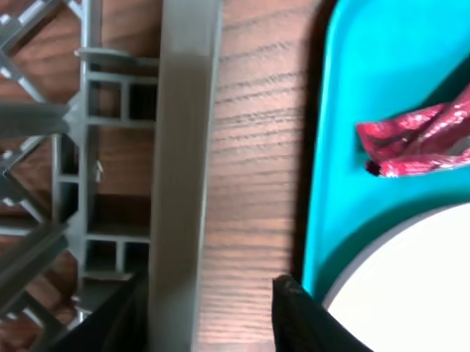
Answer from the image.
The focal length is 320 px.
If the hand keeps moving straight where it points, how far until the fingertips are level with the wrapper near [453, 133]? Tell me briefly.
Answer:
Roughly 6cm.
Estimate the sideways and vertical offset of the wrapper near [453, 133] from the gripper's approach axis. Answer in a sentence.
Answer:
It's 10cm to the right and 3cm up.
